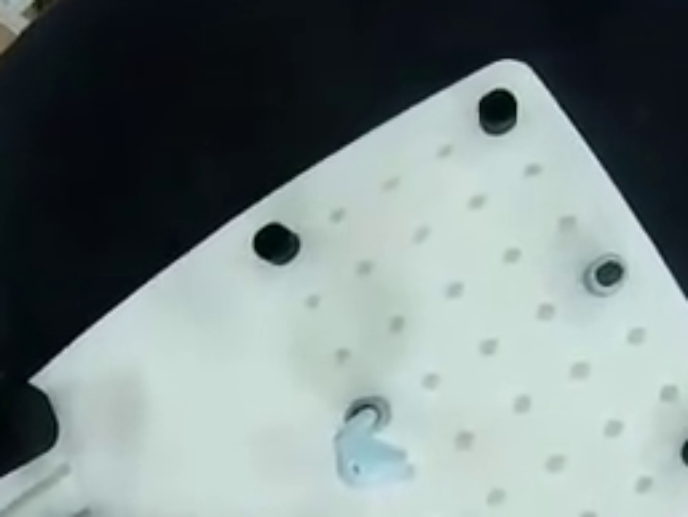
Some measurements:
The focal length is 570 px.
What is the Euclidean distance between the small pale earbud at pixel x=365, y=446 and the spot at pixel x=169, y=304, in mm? 93 mm
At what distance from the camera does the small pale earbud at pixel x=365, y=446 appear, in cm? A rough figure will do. 14 cm
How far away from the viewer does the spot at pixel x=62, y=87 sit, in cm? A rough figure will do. 24 cm
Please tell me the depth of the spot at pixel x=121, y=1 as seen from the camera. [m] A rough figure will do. 0.24 m
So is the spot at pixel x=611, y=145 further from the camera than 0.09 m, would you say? yes
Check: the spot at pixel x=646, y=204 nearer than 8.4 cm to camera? no
